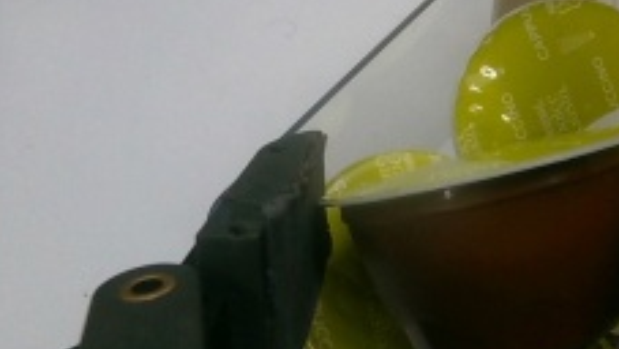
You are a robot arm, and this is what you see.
Q1. Which is farther away in this picture, the point at (107, 328) or the point at (186, 156)?
A1. Of the point at (107, 328) and the point at (186, 156), the one with the larger depth is the point at (186, 156).

Q2. Let me check the distance from the brown capsule at (494, 263) to the point at (484, 197). [centimeters]
A2. The point at (484, 197) lies at a distance from the brown capsule at (494, 263) of about 0.9 centimetres.

Q3. Do you think the brown capsule at (494, 263) or the point at (66, 44) is closer to the camera?
A3. Of the brown capsule at (494, 263) and the point at (66, 44), the camera is closer to the brown capsule at (494, 263).

Q4. For this image, determine the depth of the point at (391, 227). [centimeters]
A4. The photo places the point at (391, 227) at a depth of 7.9 centimetres.

